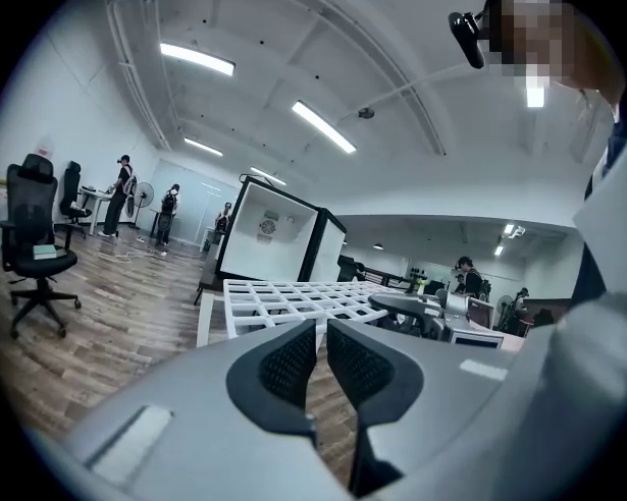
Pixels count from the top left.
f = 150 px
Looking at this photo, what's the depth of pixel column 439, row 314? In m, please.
0.15

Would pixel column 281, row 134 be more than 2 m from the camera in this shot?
Yes.

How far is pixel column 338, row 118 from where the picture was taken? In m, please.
2.28

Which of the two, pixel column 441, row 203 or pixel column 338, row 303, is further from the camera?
pixel column 441, row 203

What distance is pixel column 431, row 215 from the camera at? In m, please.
2.18

